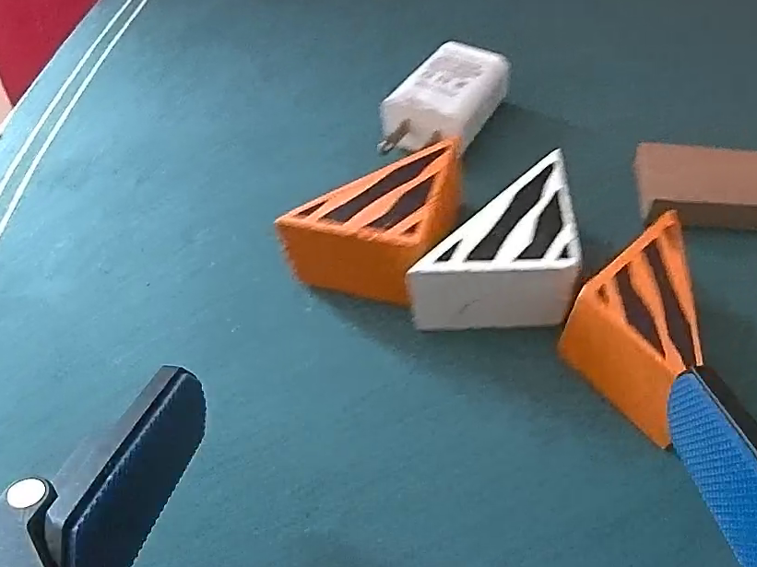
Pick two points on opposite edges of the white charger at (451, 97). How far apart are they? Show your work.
True size ≈ 5.2 cm
Edges: (398, 151), (497, 52)
Size in the image = √((497 − 398)² + (151 − 52)²) = 140 px
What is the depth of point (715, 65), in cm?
23.9
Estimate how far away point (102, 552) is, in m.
0.06
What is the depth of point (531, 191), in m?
0.15
